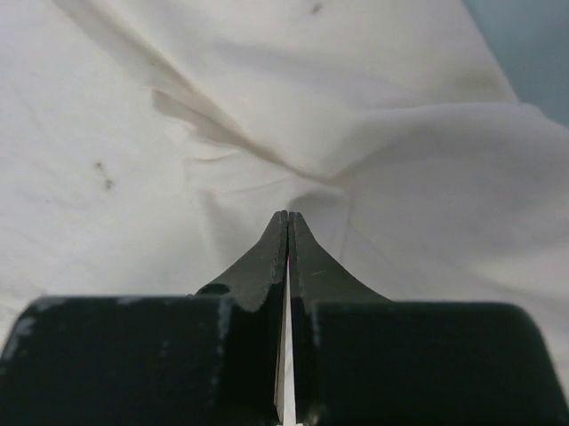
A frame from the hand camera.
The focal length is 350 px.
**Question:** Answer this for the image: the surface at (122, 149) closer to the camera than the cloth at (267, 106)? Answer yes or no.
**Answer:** no

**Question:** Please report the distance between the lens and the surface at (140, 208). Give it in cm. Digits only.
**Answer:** 20.5

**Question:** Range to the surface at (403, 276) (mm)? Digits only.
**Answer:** 182

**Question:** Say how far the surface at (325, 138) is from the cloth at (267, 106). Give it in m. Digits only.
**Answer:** 0.031

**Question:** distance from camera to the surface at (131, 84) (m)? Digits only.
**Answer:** 0.178

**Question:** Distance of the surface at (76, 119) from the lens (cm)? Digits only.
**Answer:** 19.6

